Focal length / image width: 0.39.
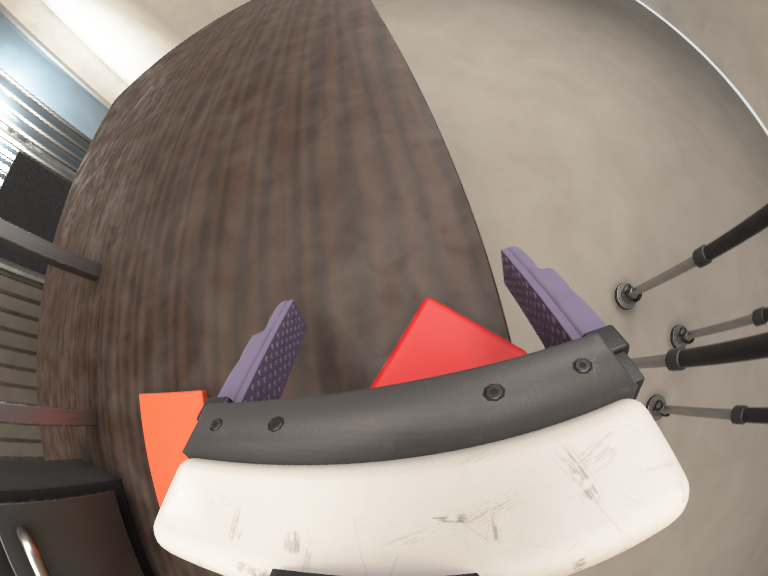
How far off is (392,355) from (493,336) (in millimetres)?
58

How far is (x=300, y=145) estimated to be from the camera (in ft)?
0.776

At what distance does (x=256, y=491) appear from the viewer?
4.6 cm

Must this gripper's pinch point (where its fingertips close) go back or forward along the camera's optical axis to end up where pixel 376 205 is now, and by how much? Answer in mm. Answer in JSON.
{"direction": "forward", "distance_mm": 49}

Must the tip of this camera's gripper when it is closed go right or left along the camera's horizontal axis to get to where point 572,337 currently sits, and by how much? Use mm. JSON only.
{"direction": "right", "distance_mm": 49}

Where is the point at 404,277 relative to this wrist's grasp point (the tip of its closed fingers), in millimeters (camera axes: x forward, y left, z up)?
(31, -6, 8)

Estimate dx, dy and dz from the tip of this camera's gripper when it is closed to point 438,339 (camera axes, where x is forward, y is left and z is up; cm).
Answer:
(0.9, -2.3, -2.7)

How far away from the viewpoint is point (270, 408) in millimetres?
68

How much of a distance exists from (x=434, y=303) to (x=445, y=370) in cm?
3.9

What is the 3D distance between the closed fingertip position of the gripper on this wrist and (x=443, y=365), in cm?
4.9

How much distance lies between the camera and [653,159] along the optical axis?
0.891 meters

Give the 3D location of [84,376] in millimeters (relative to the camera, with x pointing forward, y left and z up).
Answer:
(245, 413, -122)

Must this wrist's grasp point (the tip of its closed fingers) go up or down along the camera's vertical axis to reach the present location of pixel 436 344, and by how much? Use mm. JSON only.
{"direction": "down", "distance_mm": 30}

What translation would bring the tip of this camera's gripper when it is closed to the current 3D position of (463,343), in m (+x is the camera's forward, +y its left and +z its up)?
(0.006, -0.037, -0.029)

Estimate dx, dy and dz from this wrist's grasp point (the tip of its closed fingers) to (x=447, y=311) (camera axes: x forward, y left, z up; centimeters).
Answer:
(1.2, -2.9, -1.2)

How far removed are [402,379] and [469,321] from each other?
0.163ft

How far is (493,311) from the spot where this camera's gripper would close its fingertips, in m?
0.060

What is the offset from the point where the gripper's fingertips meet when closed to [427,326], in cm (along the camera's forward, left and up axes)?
(1.2, -1.7, -2.0)

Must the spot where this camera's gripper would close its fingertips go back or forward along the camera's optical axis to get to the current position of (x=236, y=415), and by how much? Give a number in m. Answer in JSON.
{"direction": "back", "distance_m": 0.084}

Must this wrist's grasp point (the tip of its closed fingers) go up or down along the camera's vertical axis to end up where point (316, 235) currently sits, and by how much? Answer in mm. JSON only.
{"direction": "up", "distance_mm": 39}
